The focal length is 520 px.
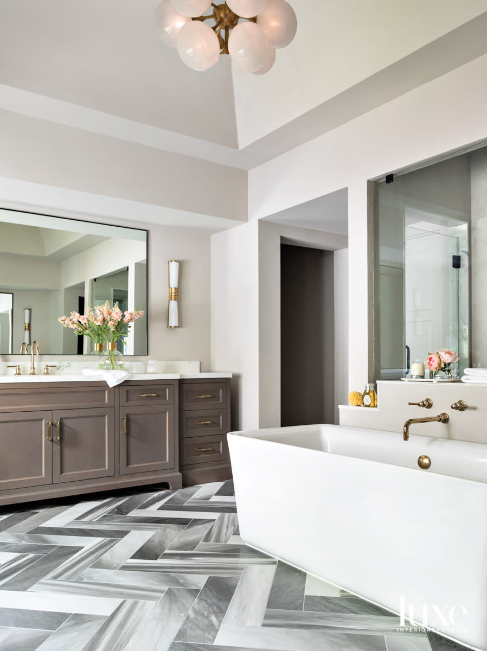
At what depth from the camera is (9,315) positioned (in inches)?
150

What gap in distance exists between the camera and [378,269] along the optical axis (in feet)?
11.0

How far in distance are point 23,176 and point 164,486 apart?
8.13 ft

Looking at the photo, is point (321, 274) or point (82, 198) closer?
point (82, 198)

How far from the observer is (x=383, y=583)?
6.59 ft

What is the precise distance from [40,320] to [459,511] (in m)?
3.23

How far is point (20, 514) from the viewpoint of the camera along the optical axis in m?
3.36

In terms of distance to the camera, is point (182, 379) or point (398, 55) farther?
point (182, 379)

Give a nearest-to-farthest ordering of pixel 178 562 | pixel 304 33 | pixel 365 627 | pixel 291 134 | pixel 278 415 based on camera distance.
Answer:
pixel 365 627, pixel 178 562, pixel 304 33, pixel 291 134, pixel 278 415

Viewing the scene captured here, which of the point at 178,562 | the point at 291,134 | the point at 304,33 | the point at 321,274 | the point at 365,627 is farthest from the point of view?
the point at 321,274

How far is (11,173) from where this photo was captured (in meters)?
3.35

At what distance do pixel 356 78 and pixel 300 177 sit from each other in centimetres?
103

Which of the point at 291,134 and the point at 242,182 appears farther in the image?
the point at 242,182

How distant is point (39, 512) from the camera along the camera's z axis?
11.1 ft

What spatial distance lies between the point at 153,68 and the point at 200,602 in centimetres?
315

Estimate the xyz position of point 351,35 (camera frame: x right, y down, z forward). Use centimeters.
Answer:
(61, -165, 294)

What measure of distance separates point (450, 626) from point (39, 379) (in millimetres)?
2741

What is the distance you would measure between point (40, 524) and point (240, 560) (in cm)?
136

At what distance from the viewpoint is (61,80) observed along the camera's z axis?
3.18m

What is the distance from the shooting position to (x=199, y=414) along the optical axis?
13.7ft

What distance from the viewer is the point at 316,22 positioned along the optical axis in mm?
3045

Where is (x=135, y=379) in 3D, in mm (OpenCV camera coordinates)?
(-801, 402, 3846)

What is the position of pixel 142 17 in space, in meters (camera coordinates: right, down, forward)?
(-0.61, -1.85, 3.10)
